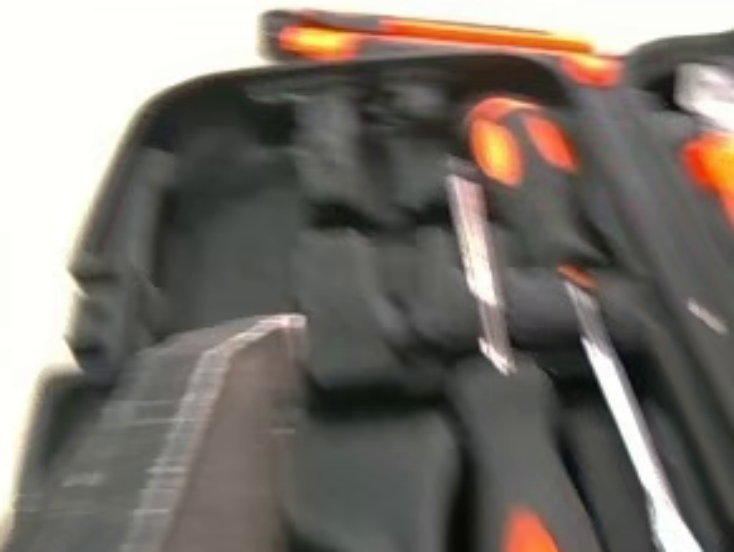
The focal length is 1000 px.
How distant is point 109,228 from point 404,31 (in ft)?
0.565

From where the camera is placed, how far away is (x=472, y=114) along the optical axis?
0.305 meters

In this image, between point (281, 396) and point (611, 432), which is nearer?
point (281, 396)

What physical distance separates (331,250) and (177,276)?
4.3cm

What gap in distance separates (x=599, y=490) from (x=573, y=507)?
1.5cm

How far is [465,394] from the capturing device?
0.207 meters

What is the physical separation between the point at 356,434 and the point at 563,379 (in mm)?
50

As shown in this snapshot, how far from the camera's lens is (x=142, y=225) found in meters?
0.265

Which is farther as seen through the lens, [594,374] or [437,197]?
[437,197]

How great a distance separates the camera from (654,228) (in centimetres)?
24.5

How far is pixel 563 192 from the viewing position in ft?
0.883

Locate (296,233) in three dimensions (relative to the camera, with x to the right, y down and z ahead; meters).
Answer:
(-0.019, -0.012, 0.286)

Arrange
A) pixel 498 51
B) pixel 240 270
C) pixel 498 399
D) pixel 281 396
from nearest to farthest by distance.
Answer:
pixel 281 396
pixel 498 399
pixel 240 270
pixel 498 51

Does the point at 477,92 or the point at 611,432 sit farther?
the point at 477,92

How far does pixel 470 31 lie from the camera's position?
1.259 feet

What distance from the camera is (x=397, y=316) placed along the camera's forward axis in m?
0.235

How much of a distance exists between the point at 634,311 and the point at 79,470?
0.174 m

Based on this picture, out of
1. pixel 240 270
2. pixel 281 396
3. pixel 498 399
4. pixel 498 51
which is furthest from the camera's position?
pixel 498 51

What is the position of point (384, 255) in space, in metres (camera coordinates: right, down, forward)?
(0.005, -0.005, 0.259)

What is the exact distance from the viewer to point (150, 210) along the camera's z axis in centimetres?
27.3

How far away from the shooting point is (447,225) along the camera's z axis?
0.938 feet

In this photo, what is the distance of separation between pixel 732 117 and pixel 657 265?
0.085 m

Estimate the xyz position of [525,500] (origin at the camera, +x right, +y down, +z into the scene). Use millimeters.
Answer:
(30, 42, 184)
